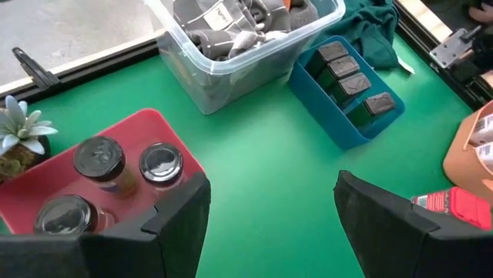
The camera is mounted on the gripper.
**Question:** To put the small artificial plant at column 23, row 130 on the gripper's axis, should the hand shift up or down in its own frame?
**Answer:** Down

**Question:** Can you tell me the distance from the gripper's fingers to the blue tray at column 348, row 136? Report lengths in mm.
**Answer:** Approx. 347 millimeters

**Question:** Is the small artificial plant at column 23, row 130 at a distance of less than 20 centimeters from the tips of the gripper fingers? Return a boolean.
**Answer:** False

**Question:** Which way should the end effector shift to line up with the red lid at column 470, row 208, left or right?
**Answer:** Right

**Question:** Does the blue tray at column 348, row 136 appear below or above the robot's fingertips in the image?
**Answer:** Above

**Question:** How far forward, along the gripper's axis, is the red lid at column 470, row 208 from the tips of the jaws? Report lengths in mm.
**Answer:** Approx. 212 millimeters

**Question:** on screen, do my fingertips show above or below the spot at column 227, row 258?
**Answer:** Above

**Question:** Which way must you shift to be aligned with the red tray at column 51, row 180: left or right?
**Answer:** Left

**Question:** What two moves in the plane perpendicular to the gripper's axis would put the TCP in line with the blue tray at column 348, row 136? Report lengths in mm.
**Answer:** Right: 156 millimeters; down: 79 millimeters

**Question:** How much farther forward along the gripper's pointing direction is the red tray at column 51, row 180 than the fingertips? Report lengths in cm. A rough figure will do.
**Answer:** Approx. 16 centimeters

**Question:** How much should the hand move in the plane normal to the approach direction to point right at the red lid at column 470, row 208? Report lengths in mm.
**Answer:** Right: 314 millimeters; down: 160 millimeters

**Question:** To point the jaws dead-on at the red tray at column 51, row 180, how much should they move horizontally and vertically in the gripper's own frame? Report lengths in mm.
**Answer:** Left: 245 millimeters; down: 88 millimeters

